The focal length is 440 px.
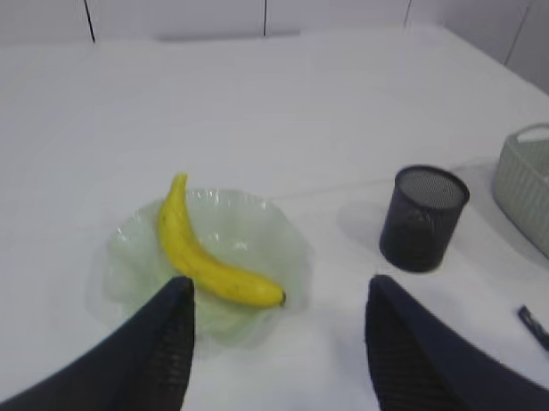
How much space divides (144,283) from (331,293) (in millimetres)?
211

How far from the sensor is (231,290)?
0.46 metres

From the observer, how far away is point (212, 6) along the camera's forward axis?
1.01 m

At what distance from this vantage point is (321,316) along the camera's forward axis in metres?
0.49

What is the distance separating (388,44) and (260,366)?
3.053 feet

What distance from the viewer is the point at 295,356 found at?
0.45 meters

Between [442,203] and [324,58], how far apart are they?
60.6 centimetres

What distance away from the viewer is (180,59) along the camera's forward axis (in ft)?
3.22

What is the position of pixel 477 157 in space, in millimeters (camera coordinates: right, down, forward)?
(341, -81, 742)

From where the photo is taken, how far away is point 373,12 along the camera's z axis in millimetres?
1125

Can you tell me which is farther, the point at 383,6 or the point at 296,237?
the point at 383,6

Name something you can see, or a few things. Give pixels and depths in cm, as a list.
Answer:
- pen holder (422, 220): 49.4 cm
- plate (130, 261): 48.6 cm

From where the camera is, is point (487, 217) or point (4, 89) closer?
point (487, 217)

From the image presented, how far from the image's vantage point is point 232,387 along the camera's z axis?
0.42 m

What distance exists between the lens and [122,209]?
602 mm

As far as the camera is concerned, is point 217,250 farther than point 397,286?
Yes

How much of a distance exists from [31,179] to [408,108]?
0.67m

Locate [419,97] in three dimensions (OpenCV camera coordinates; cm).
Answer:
(29.8, -22.3, 90.2)
